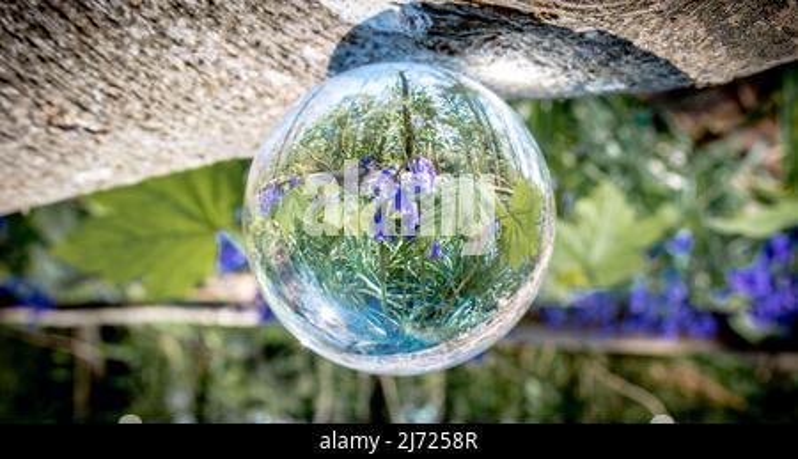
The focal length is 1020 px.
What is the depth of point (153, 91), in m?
0.305
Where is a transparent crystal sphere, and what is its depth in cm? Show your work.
Pixel: (399, 220)
Edge pixels: (339, 362), (460, 75)
Span in the image = sqrt((460 - 339)**2 + (362 - 75)**2) = 311 px
Real span ~ 8.0 cm
Depth = focal length * real span / span in the image = 1020 * 8.0 / 311 = 26.2 cm
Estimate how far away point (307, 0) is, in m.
0.272
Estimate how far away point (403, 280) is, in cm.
26.0
